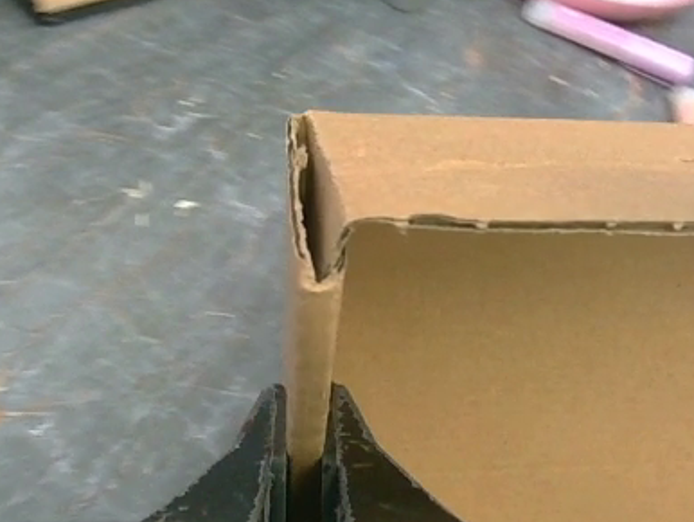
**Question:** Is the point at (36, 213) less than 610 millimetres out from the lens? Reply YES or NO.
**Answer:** YES

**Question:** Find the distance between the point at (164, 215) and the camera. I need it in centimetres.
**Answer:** 33.5 centimetres

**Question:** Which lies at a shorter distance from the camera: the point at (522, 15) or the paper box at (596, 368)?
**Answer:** the paper box at (596, 368)

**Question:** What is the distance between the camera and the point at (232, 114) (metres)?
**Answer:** 0.389 metres

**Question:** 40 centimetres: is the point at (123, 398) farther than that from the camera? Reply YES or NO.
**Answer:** NO

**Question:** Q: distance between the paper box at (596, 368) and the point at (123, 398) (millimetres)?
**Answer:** 178 millimetres

